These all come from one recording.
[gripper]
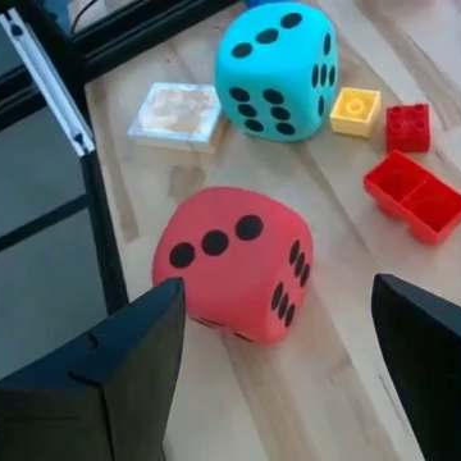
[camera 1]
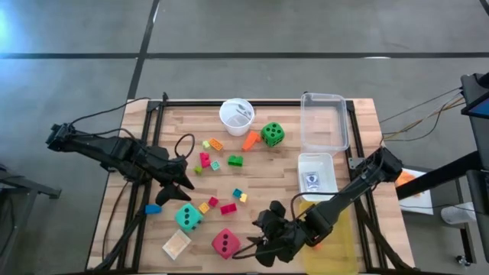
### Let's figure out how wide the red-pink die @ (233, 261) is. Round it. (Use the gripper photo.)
Approx. 4 inches

